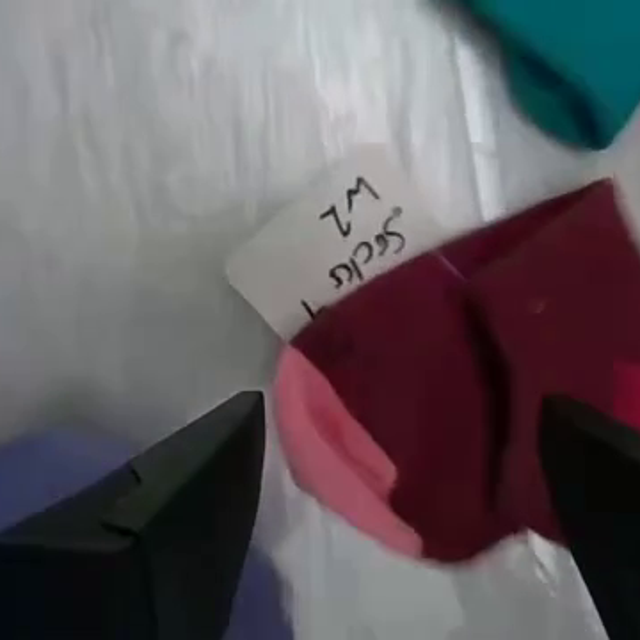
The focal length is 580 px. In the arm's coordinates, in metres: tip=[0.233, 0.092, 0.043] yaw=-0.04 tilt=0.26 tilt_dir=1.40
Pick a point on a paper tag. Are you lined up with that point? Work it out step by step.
Paper tag: pixel (329, 249)
Where the gripper would land: (394, 386)
Gap right in the picture ≈ -0.015 m
Gap up in the picture ≈ 0.032 m
Picture right, in the arm's axes = (cos(yaw), sin(yaw)) = (cos(-0.04), sin(-0.04)) = (0.999, -0.040)
Picture up, in the arm's axes = (-sin(yaw), cos(yaw)) = (0.040, 0.999)
Move = gap right × picture right + gap up × picture up = -0.015 × (0.999, -0.040) + 0.032 × (0.040, 0.999) = (-0.014, 0.033) m
Goal = tip + move = (0.233, 0.092) + (-0.014, 0.033) = (0.219, 0.125) m
Length of the move = √((-0.014)² + 0.033²) = 0.036 m
Lined up (within 0.02 m)? 0.036 ≥ 0.02, so no
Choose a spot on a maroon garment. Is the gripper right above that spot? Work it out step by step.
Maroon garment: pixel (518, 372)
Where the gripper would land: (394, 386)
Gap right in the picture ≈ 0.032 m
Gap up in the picture ≈ 0.002 m
Picture right, in the arm's axes = (cos(yaw), sin(yaw)) = (cos(-0.04), sin(-0.04)) = (0.999, -0.040)
Picture up, in the arm's axes = (-sin(yaw), cos(yaw)) = (0.040, 0.999)
Move = gap right × picture right + gap up × picture up = 0.032 × (0.999, -0.040) + 0.002 × (0.040, 0.999) = (0.032, 0.001) m
Goal = tip + move = (0.233, 0.092) + (0.032, 0.001) = (0.265, 0.093) m
Length of the move = √(0.032² + 0.001²) = 0.032 m
Lined up (within 0.02 m)? 0.032 ≥ 0.02, so no
